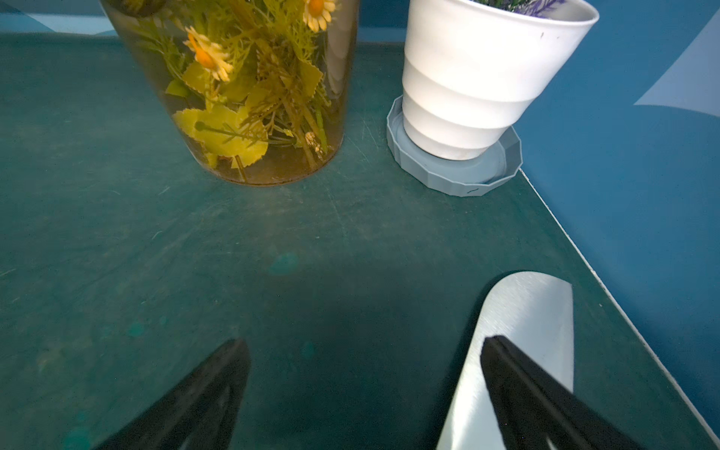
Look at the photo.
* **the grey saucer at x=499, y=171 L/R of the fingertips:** right
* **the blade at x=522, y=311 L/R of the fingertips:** right
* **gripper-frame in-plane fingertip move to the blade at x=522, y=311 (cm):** right by 11.6 / down by 5.2
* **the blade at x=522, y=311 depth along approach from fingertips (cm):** 7.8
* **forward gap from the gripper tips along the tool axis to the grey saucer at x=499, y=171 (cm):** 19.3
